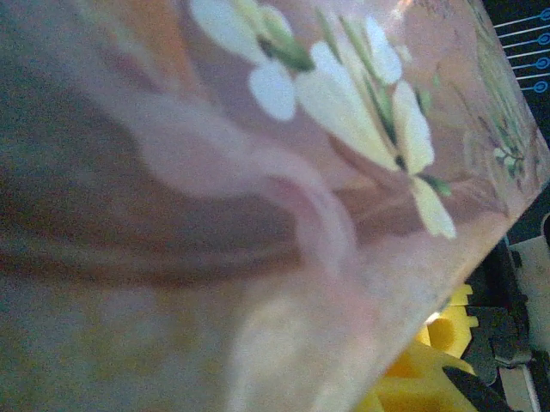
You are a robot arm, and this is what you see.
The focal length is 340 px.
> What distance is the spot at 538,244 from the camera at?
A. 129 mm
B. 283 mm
A
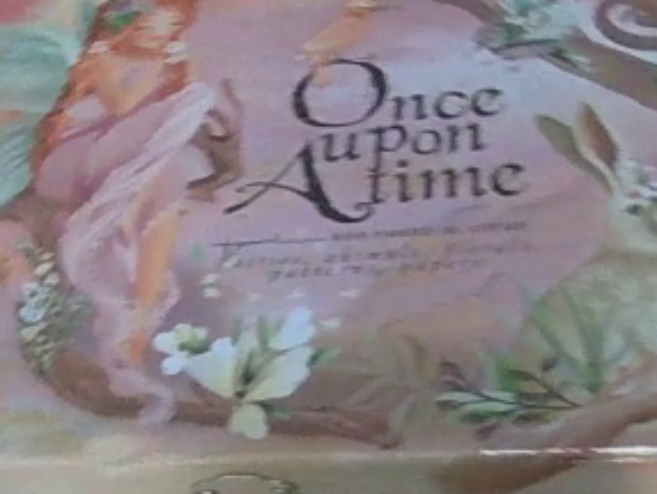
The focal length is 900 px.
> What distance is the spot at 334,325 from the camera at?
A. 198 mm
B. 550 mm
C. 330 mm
A
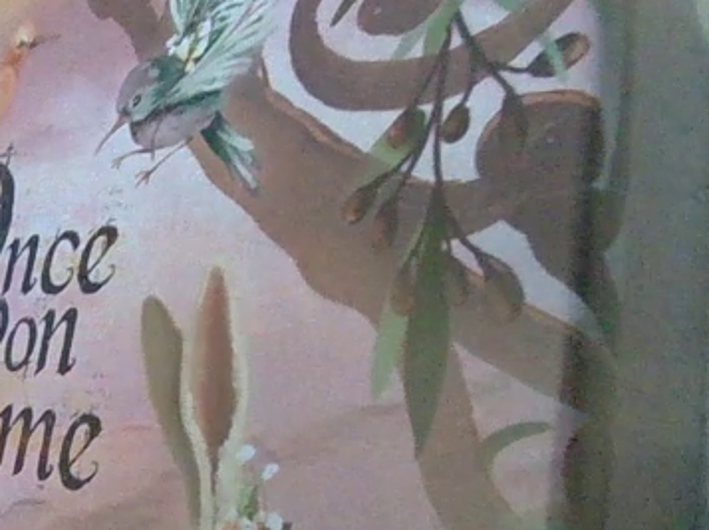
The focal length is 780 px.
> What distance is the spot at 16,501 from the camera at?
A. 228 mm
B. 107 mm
B
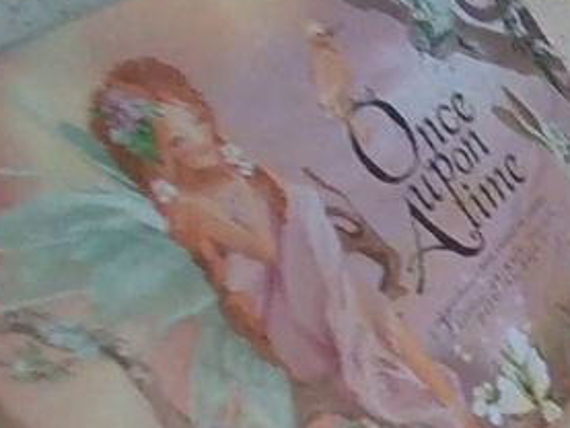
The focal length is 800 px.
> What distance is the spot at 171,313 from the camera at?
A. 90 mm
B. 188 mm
B
